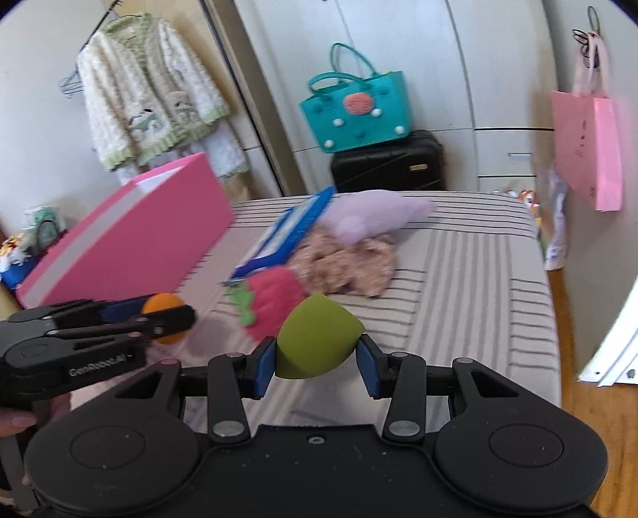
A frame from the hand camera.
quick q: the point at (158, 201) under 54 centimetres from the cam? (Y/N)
Y
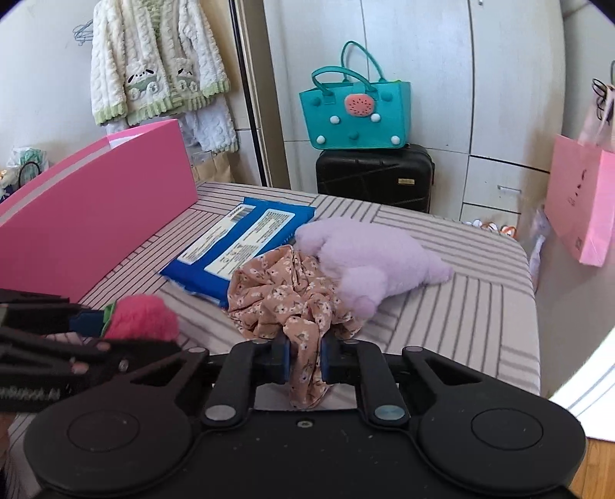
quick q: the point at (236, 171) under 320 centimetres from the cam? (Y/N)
Y
